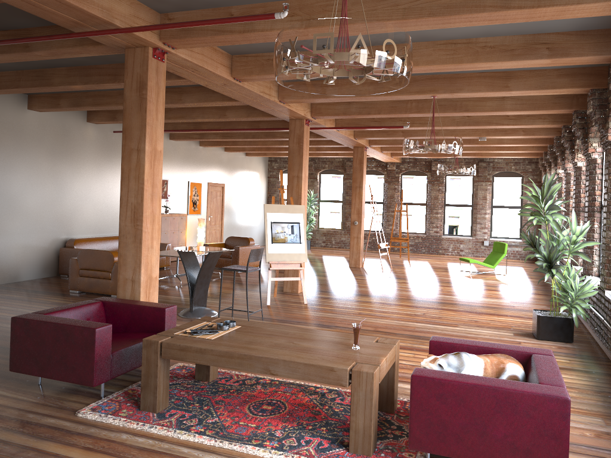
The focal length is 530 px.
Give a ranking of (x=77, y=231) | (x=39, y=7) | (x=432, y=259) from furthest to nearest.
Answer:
(x=432, y=259)
(x=77, y=231)
(x=39, y=7)

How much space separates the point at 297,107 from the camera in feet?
28.4

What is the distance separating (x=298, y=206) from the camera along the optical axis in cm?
872

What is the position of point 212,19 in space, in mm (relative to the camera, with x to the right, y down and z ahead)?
(-750, -1484, 4248)

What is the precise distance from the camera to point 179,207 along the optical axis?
14297 mm

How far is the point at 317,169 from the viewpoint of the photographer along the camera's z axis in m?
19.0

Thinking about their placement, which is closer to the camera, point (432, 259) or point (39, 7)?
point (39, 7)

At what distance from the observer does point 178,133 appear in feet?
44.7

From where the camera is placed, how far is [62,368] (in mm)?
4088

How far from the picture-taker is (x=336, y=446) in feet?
11.3

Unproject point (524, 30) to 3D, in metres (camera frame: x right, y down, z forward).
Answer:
(2.17, -1.73, 5.24)

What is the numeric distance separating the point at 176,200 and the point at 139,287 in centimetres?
919

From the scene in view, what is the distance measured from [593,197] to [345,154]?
957 cm

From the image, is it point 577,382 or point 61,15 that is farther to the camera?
point 577,382

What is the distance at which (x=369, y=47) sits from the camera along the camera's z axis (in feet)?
8.86

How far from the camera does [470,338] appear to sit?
6531 mm

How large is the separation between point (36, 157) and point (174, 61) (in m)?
5.48

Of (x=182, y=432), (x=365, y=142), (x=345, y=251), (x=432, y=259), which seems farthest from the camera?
(x=345, y=251)

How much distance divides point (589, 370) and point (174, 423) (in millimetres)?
4163

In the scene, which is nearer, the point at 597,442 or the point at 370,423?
the point at 370,423

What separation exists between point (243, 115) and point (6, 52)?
445 cm

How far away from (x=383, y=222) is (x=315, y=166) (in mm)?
3161

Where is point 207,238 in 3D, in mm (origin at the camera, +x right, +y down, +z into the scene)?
(-2910, 998, 15670)
